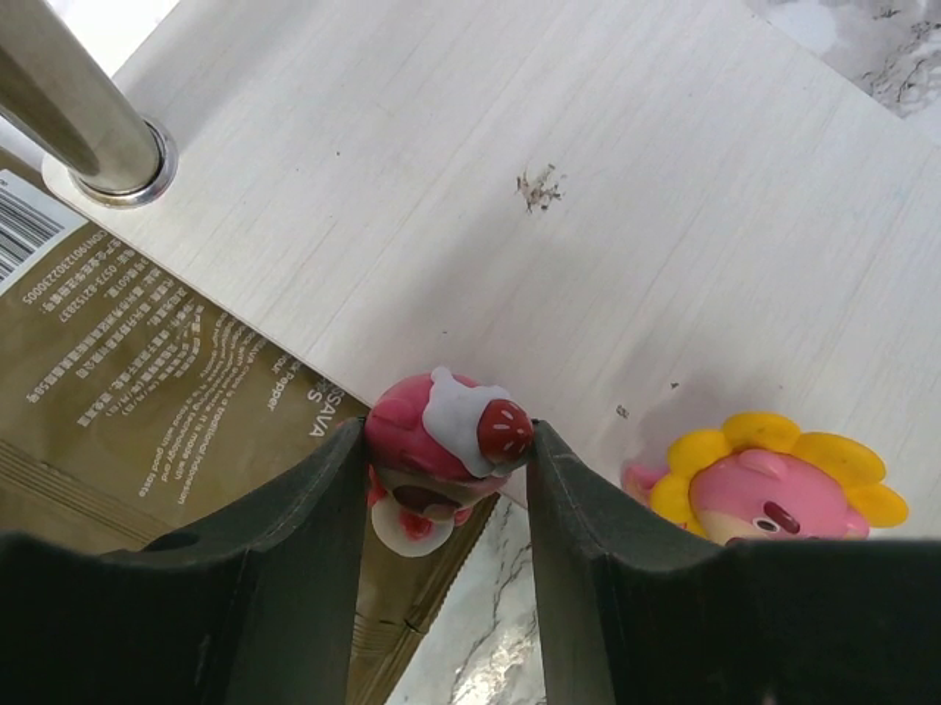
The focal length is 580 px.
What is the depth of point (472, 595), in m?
0.237
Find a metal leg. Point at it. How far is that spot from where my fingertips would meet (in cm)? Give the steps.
Where the fingertips would meet: at (449, 432), depth ≈ 14.9 cm
Metal leg: at (61, 99), depth ≈ 13.1 cm
Ahead = object depth - fingertip depth = 13.1 - 14.9 = -1.8 cm
Right of the fingertips ≈ -8.9 cm
Down from the fingertips ≈ -7.9 cm
Straight-line distance = √(ahead² + right² + down²) = √((-1.8)² + (-8.9)² + (-7.9)²) = 12.0 cm
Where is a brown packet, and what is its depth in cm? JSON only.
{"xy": [149, 410], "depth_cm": 20.3}
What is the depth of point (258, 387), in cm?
19.9
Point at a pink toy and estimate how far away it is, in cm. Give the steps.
Location: (449, 436)
Edge pixels: (379, 398), (477, 500)
Size in pixels = √((477 - 379)² + (500 - 398)²) = 141 px
Actual size ≈ 3.4 cm
Depth = focal length × actual size / size in pixels = 580 × 3.4 / 141 = 14.0 cm
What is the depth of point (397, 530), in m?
0.145
